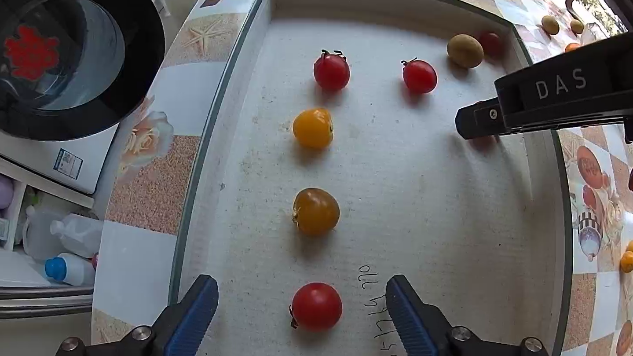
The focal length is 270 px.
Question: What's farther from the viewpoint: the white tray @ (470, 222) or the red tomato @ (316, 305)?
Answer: the white tray

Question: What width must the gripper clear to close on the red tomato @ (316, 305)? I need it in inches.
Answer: about 0.9 in

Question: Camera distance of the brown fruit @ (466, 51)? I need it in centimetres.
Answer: about 14.4 cm

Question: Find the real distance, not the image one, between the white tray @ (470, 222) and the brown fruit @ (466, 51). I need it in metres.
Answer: about 0.121 m

